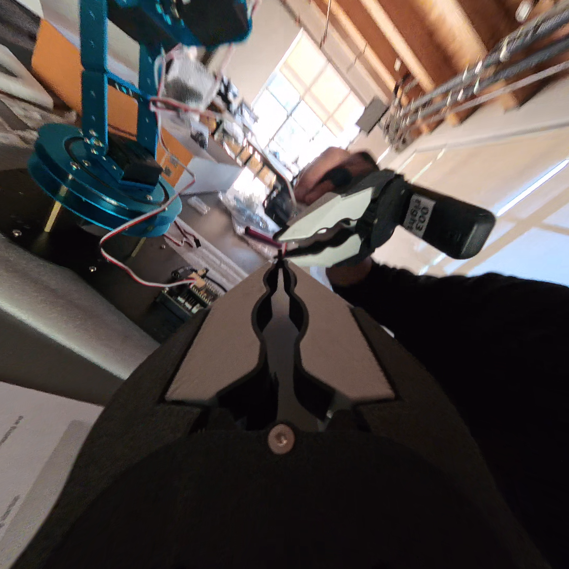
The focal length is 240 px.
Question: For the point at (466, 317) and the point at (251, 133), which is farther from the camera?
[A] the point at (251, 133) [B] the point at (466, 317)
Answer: A

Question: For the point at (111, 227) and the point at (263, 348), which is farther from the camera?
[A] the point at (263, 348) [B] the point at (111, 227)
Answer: B

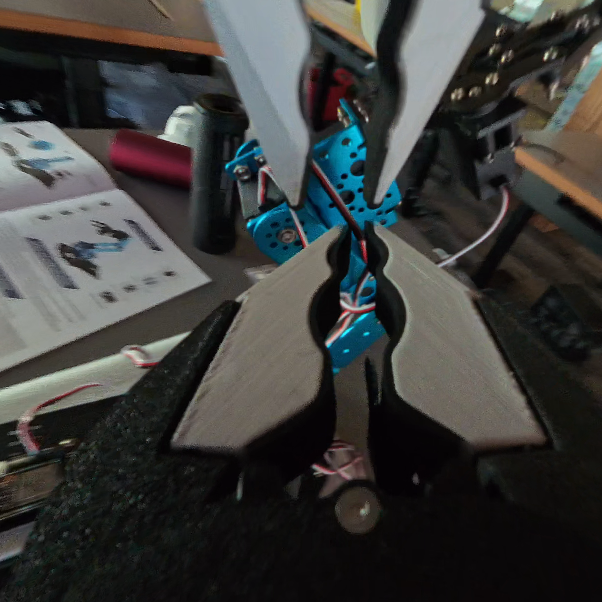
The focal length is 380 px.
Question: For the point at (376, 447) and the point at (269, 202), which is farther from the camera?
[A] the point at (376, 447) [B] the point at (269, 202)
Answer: A

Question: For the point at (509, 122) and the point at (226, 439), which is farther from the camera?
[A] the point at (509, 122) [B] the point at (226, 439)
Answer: A

